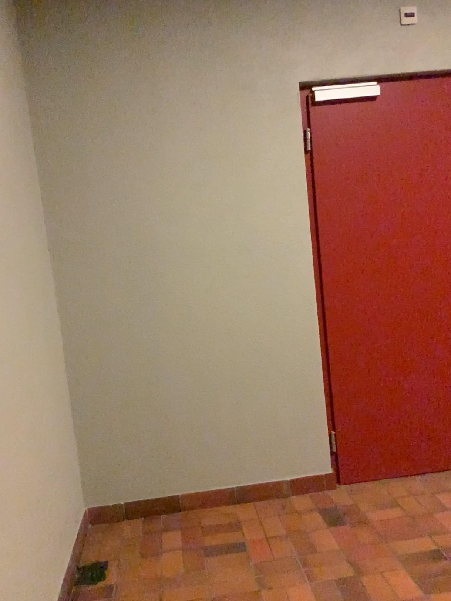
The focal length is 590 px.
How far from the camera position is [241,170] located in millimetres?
3050

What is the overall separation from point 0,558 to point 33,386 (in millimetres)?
725

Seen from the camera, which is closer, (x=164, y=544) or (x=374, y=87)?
(x=164, y=544)

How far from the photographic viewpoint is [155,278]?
3.06 m

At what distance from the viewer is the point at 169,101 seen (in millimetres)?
2980

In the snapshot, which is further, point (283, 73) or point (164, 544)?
point (283, 73)

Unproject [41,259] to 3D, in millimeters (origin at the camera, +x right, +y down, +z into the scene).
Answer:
(-872, -197, 2792)

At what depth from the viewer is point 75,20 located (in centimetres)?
289

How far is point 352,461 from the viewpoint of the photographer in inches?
130

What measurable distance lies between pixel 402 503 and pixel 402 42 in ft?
7.77

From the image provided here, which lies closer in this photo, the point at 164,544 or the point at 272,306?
the point at 164,544

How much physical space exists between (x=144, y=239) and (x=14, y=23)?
1.16m

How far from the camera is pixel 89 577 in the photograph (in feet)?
8.44

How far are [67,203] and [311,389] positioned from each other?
161 cm

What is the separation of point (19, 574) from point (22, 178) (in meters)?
1.58

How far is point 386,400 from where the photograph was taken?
10.8ft

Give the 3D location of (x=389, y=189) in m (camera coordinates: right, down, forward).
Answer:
(0.88, -0.59, 3.18)

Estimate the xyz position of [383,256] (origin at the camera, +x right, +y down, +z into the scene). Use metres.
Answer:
(0.86, -0.24, 3.21)

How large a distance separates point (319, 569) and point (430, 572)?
44 cm

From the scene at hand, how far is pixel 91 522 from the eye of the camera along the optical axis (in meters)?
3.06

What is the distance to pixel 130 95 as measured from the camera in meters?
2.96
